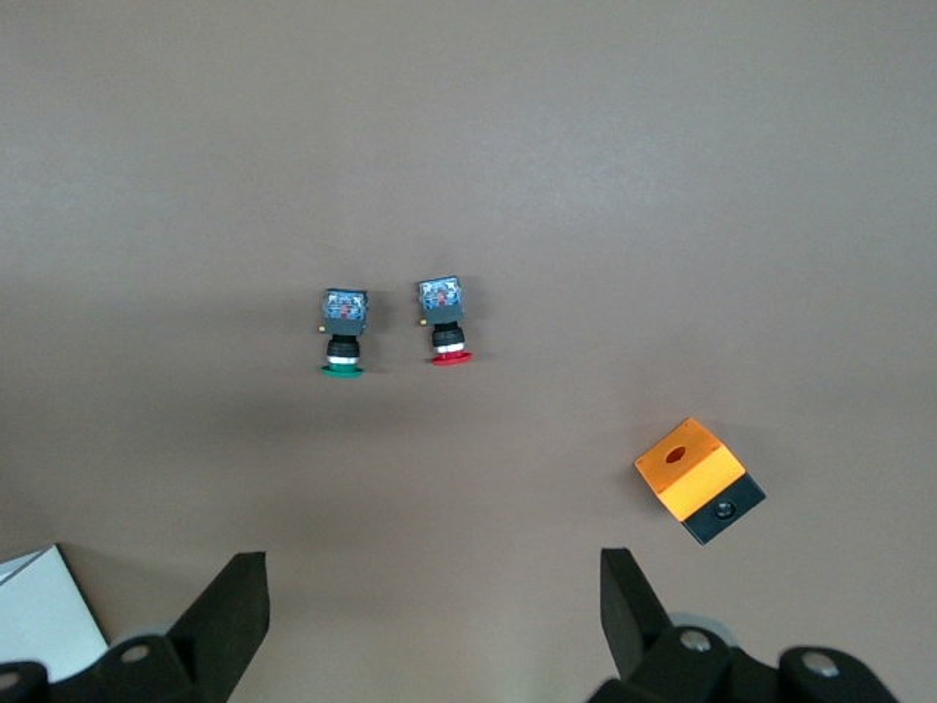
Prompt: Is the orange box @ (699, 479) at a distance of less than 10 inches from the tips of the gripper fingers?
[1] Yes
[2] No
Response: 2

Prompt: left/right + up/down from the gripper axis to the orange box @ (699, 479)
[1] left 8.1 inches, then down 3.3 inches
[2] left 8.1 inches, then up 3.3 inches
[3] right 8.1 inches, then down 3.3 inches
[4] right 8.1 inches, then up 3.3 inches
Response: 3

